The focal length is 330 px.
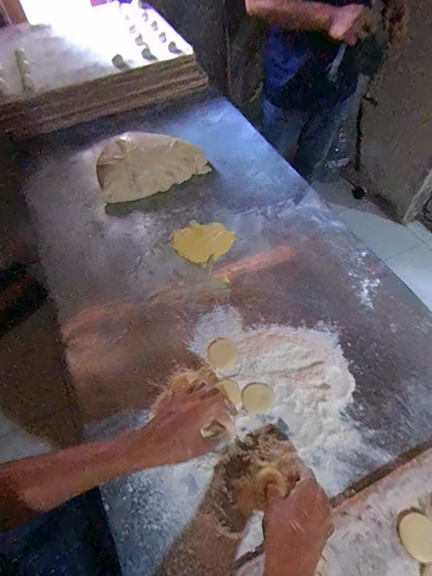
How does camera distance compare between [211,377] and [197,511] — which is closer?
[197,511]

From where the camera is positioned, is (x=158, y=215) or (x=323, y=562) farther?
(x=158, y=215)

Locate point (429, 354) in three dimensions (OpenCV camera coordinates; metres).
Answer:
(0.366, 0.114, 0.560)

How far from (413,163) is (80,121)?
1573 mm

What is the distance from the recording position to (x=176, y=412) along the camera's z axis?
0.424 m

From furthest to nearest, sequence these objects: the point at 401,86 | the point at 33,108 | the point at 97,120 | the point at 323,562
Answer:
the point at 401,86
the point at 97,120
the point at 33,108
the point at 323,562

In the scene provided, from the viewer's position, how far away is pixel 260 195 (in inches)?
30.30

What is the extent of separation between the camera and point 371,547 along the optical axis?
0.421 metres

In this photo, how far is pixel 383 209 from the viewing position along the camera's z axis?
6.013 feet

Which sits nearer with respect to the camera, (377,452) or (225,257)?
(377,452)

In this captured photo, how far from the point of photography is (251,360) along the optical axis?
0.545 metres

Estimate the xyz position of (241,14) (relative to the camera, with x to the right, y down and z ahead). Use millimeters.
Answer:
(93, -1014, 1211)

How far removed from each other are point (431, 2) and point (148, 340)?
1.669 meters

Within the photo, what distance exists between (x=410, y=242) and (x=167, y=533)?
1906 mm

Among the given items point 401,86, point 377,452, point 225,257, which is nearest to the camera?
point 377,452

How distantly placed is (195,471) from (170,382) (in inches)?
5.39

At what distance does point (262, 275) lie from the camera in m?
0.657

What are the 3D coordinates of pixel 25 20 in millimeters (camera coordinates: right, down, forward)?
(-692, -970, 1185)

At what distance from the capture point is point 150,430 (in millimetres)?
410

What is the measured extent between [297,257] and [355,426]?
1.089 feet

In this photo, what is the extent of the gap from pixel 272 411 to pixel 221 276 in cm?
26.9

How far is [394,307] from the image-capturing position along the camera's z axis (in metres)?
0.613

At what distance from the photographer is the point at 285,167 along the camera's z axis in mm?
831
